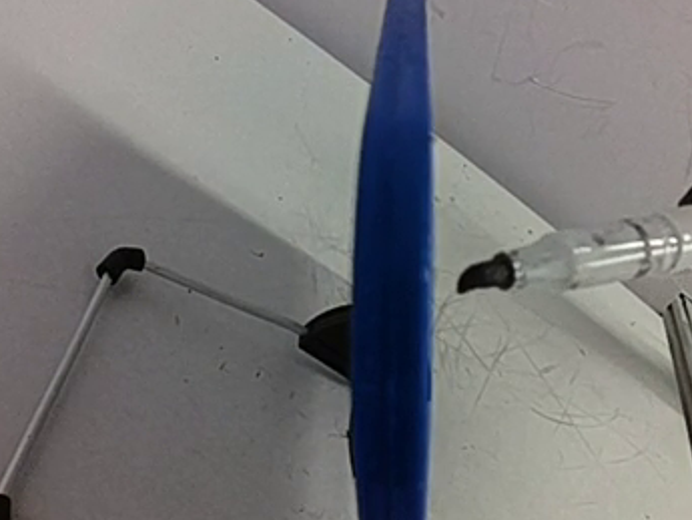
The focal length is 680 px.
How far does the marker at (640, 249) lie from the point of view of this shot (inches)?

3.5 in or so.

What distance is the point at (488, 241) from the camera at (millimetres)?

Estimated at 587 mm.

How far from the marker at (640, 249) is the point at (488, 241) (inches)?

The distance is about 19.9 in.

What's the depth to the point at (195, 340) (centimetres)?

Approximately 30.7 cm.

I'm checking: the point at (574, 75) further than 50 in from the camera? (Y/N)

N.

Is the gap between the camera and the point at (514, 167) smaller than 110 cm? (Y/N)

Y.

